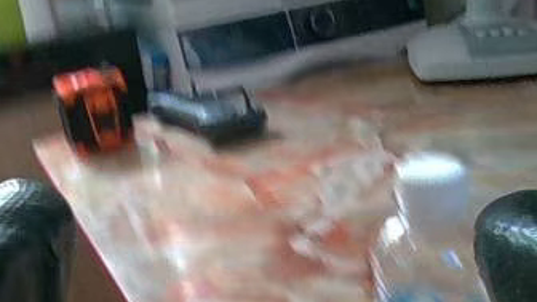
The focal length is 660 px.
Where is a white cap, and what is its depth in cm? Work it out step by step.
Pixel: (430, 181)
Edge pixels: (395, 188), (469, 188)
Size in pixels = 469 − 395 = 74 px
Actual size ≈ 3.0 cm
Distance from the camera = focal length × actual size / size in pixels = 660 × 3.0 / 74 = 26.8 cm
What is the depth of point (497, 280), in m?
0.097
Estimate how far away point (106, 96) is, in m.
0.806
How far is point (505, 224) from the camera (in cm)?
9.6
